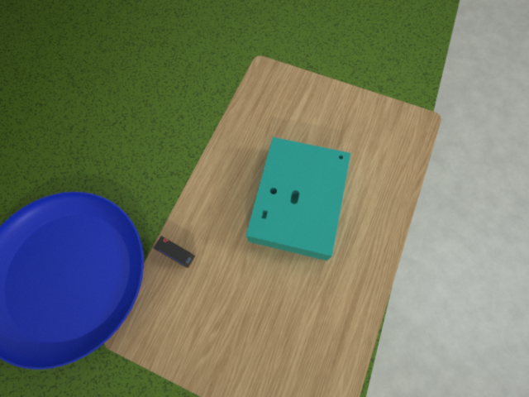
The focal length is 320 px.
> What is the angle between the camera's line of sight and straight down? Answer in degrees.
Approximately 19°
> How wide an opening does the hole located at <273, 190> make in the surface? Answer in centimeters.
Approximately 1.1 centimeters
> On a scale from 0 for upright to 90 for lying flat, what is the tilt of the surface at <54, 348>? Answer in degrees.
Approximately 65°
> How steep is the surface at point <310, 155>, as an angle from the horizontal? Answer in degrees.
Approximately 0°
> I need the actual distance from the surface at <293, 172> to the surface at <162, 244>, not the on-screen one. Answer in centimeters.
Approximately 22.4 centimeters
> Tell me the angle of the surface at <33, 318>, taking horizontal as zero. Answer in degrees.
Approximately 0°
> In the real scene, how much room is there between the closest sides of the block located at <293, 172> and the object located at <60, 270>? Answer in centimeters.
Approximately 15.3 centimeters
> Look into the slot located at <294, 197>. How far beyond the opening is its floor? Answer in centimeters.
Approximately 1.8 centimeters
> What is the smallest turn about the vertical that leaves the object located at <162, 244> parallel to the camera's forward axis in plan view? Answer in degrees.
Approximately 56°
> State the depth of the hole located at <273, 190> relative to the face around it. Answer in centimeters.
Approximately 1.7 centimeters
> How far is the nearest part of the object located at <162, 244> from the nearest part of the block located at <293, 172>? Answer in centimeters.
Approximately 8.4 centimeters
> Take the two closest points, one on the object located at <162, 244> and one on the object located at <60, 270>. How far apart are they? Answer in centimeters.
Approximately 1.4 centimeters
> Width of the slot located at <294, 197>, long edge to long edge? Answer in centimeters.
Approximately 1.1 centimeters
